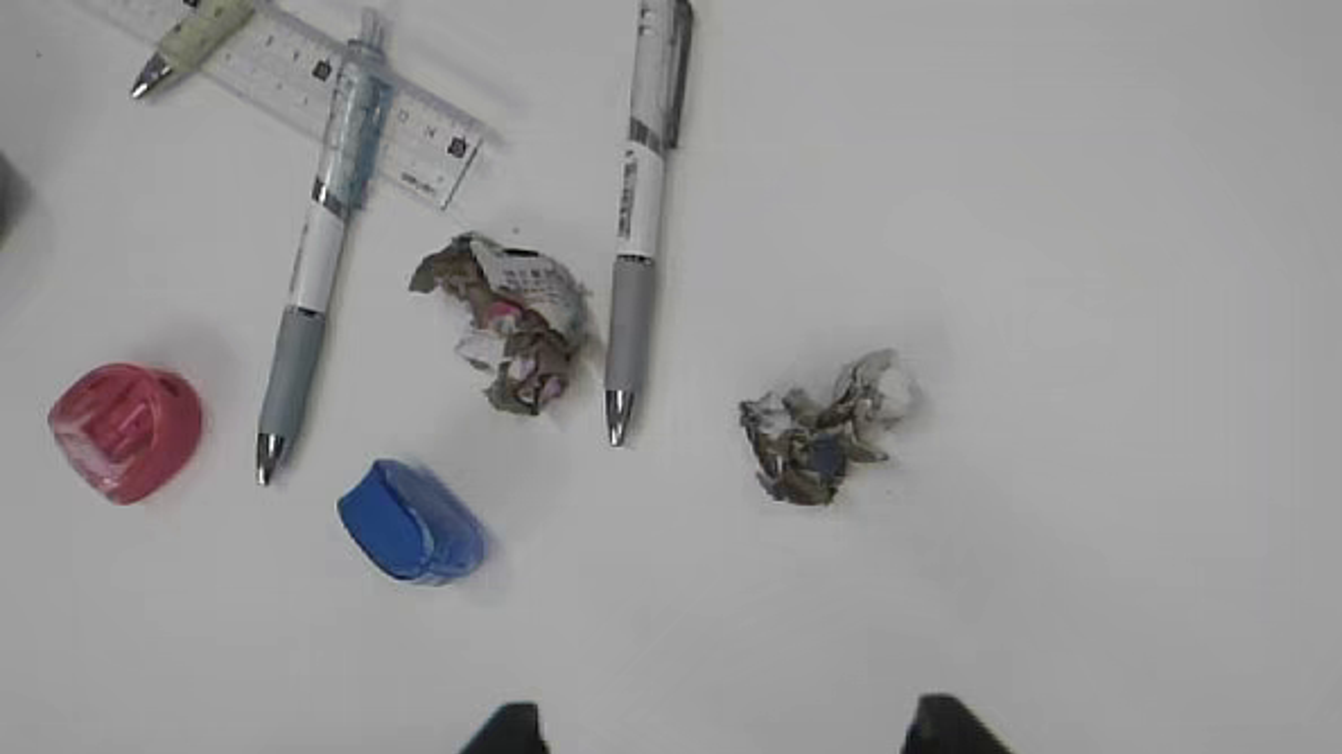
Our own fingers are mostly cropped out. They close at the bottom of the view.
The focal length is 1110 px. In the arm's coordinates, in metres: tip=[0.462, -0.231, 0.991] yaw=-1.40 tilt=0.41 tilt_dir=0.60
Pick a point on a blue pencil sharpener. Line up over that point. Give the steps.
Blue pencil sharpener: pixel (403, 518)
Where the gripper would land: (827, 549)
Error right in the picture ≈ -0.115 m
Error up in the picture ≈ 0.010 m
Picture right, in the arm's axes = (cos(yaw), sin(yaw)) = (cos(-1.40), sin(-1.40)) = (0.170, -0.985)
Picture up, in the arm's axes = (-sin(yaw), cos(yaw)) = (0.985, 0.170)
Move = error right × picture right + error up × picture up = -0.115 × (0.170, -0.985) + 0.010 × (0.985, 0.170) = (-0.010, 0.115) m
Target = tip + move = (0.462, -0.231) + (-0.010, 0.115) = (0.452, -0.116) m
Length of the move = √((-0.010)² + 0.115²) = 0.115 m
Already lined up (within 0.02 m)? 0.115 ≥ 0.02, so no
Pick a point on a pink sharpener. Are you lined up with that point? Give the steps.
Pink sharpener: pixel (127, 418)
Where the gripper would land: (827, 549)
Error right in the picture ≈ -0.215 m
Error up in the picture ≈ 0.038 m
Picture right, in the arm's axes = (cos(yaw), sin(yaw)) = (cos(-1.40), sin(-1.40)) = (0.170, -0.985)
Picture up, in the arm's axes = (-sin(yaw), cos(yaw)) = (0.985, 0.170)
Move = error right × picture right + error up × picture up = -0.215 × (0.170, -0.985) + 0.038 × (0.985, 0.170) = (0.001, 0.218) m
Target = tip + move = (0.462, -0.231) + (0.001, 0.218) = (0.463, -0.013) m
Length of the move = √(0.001² + 0.218²) = 0.218 m
Lined up (within 0.02 m)? 0.218 ≥ 0.02, so no
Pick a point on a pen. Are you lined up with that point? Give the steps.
Pen: pixel (640, 220)
Where the gripper would land: (827, 549)
Error right in the picture ≈ -0.055 m
Error up in the picture ≈ 0.096 m
Picture right, in the arm's axes = (cos(yaw), sin(yaw)) = (cos(-1.40), sin(-1.40)) = (0.170, -0.985)
Picture up, in the arm's axes = (-sin(yaw), cos(yaw)) = (0.985, 0.170)
Move = error right × picture right + error up × picture up = -0.055 × (0.170, -0.985) + 0.096 × (0.985, 0.170) = (0.085, 0.070) m
Target = tip + move = (0.462, -0.231) + (0.085, 0.070) = (0.547, -0.161) m
Length of the move = √(0.085² + 0.070²) = 0.110 m
Lined up (within 0.02 m)? 0.110 ≥ 0.02, so no
